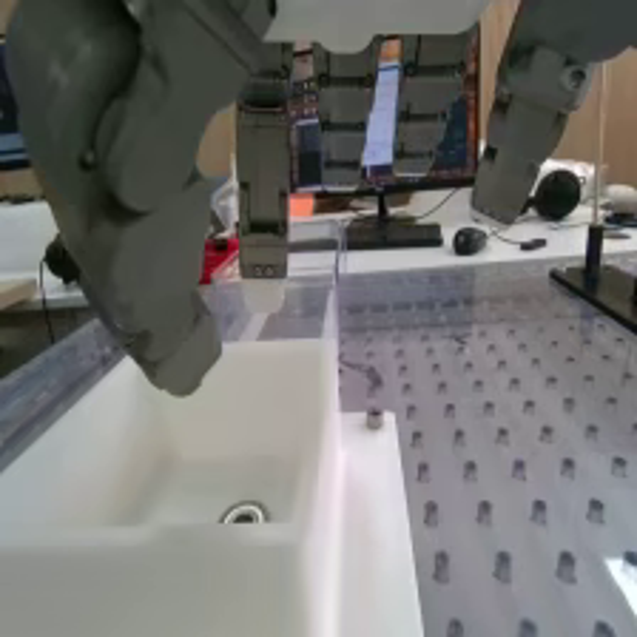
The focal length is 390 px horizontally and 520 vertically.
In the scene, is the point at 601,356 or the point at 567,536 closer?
the point at 567,536

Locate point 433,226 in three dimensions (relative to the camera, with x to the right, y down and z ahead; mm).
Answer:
(292, -181, 1024)

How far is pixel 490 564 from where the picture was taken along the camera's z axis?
0.163 meters

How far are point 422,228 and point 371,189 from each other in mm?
188

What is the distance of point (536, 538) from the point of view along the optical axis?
17.1 centimetres

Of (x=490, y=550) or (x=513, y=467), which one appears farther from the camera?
(x=513, y=467)

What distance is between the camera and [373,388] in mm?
284

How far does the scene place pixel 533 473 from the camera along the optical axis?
0.664ft

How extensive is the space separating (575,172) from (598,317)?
0.963 m

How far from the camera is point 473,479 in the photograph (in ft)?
0.666

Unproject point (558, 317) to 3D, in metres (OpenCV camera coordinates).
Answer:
(0.218, 0.000, 0.357)

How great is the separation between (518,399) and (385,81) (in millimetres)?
970

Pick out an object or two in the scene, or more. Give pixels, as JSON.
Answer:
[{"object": "bearing", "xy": [245, 513]}, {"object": "container", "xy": [140, 587]}]

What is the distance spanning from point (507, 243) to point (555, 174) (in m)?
0.283

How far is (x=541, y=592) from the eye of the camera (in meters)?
0.151

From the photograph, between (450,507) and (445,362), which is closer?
(450,507)

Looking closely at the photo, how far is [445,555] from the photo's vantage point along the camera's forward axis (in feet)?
0.553

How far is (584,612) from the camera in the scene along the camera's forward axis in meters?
0.144
